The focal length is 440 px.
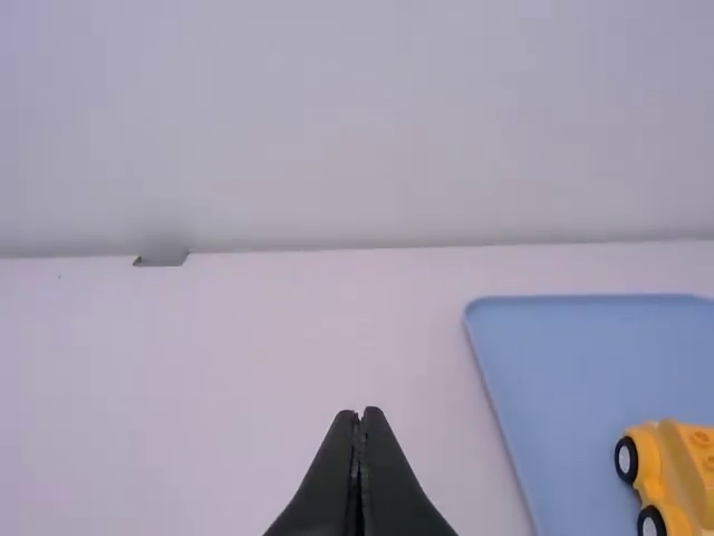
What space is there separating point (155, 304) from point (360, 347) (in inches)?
9.30

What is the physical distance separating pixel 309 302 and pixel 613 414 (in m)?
0.299

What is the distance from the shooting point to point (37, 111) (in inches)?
19.98

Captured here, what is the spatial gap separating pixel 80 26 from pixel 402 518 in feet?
1.931

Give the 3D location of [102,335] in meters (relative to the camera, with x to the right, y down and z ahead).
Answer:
(-0.256, 0.062, 0.433)

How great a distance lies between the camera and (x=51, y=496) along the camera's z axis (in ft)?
0.949

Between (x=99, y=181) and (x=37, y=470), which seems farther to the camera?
(x=99, y=181)

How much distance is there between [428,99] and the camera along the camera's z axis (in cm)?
50.9

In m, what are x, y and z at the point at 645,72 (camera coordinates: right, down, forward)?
(0.329, -0.231, 0.497)

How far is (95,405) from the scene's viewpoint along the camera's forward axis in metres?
0.356

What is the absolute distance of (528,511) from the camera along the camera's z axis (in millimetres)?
275

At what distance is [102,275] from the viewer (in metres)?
0.533

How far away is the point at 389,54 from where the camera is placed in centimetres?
48.3

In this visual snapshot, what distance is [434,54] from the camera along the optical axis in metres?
0.484

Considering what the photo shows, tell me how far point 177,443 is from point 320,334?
0.159 metres

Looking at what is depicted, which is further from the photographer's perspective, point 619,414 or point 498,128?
point 498,128

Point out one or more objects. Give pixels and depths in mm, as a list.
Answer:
- taxi (671,475): 252 mm

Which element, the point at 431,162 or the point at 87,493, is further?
the point at 431,162
